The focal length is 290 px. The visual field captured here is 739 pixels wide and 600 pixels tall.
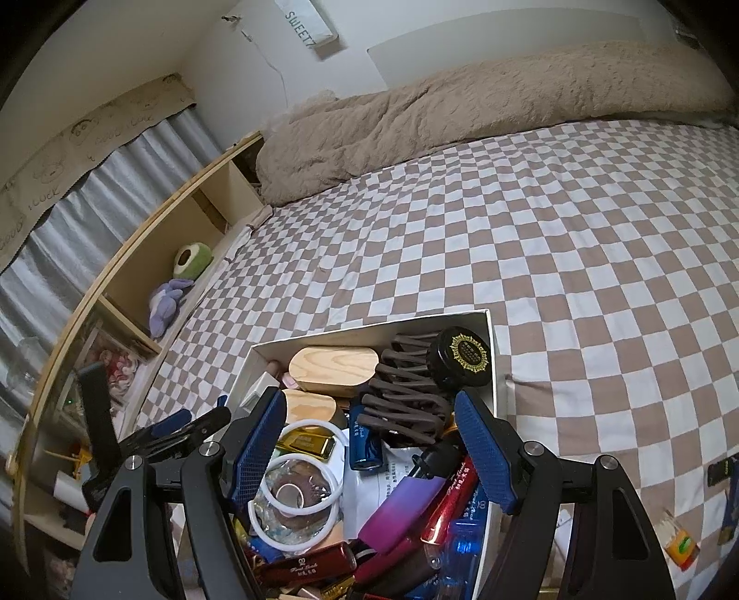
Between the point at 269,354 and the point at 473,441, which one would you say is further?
the point at 269,354

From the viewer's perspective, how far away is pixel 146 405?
1.759 ft

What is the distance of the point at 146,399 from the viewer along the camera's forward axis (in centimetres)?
55.4

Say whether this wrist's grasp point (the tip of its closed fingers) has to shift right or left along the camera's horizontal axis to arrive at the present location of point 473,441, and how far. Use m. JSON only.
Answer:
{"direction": "right", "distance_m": 0.036}

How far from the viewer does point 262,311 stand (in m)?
0.578

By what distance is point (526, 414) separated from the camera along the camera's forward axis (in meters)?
0.227

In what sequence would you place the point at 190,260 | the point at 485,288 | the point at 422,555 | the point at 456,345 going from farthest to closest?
1. the point at 190,260
2. the point at 485,288
3. the point at 456,345
4. the point at 422,555

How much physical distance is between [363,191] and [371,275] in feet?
1.237

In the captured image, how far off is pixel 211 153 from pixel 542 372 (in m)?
1.567

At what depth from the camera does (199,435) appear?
182mm

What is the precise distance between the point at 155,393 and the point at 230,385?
0.316 m

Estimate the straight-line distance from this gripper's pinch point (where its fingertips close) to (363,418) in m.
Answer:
0.051

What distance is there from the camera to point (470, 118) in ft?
2.050

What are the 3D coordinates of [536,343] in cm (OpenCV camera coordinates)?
(17.4, 2.7, 26.5)

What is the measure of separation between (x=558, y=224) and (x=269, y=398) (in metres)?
0.438

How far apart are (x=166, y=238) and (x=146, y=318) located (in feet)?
1.058

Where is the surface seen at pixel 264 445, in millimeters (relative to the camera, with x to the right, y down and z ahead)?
(-38, 45, 88)

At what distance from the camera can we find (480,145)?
0.635m

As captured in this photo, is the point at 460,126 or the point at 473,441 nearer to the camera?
the point at 473,441

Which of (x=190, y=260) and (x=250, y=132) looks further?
(x=250, y=132)

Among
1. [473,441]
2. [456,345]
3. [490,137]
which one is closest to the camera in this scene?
[473,441]

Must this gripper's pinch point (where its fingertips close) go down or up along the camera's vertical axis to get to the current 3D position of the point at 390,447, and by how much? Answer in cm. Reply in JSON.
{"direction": "down", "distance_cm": 5.7}

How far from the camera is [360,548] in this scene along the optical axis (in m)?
0.144

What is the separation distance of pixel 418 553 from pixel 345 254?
0.527 m

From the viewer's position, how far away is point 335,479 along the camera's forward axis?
0.601 feet

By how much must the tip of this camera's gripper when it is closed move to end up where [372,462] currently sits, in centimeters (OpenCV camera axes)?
(-0.1, 5.8, 3.9)

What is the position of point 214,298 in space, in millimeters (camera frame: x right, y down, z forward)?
(-448, -55, 722)
